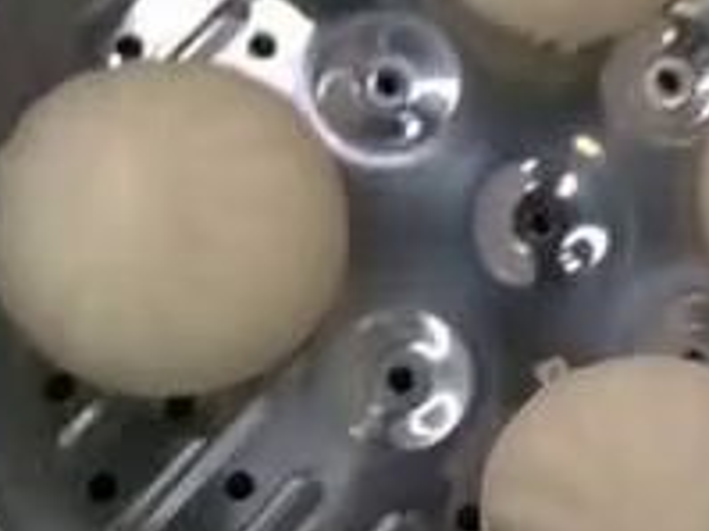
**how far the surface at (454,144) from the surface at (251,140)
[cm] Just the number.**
6.2

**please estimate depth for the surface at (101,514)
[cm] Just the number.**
27.9

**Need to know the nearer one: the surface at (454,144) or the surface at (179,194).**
surface at (179,194)

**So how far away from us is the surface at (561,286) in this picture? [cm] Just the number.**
28.6

